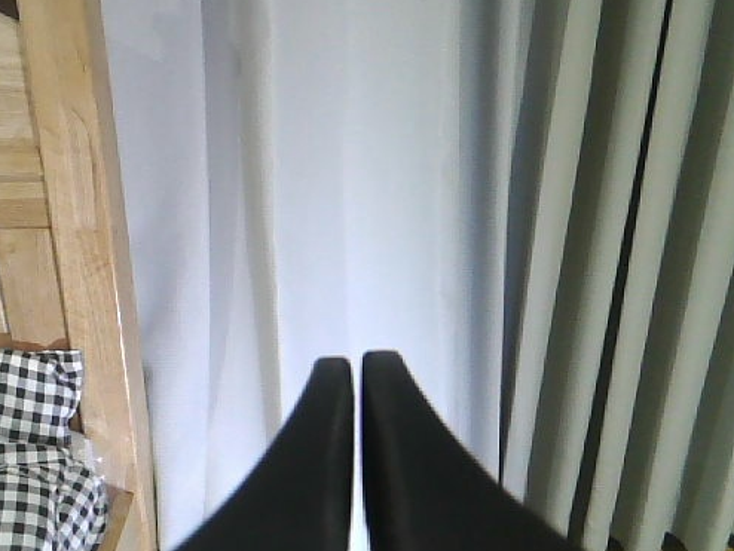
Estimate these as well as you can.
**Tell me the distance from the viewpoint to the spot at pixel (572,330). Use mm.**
1120mm

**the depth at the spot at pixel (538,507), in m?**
1.262m

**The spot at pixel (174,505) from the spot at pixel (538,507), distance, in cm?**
61.0cm

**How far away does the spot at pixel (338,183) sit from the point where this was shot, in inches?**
35.0in

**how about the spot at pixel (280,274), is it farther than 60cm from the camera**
yes

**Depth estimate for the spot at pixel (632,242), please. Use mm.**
1022mm

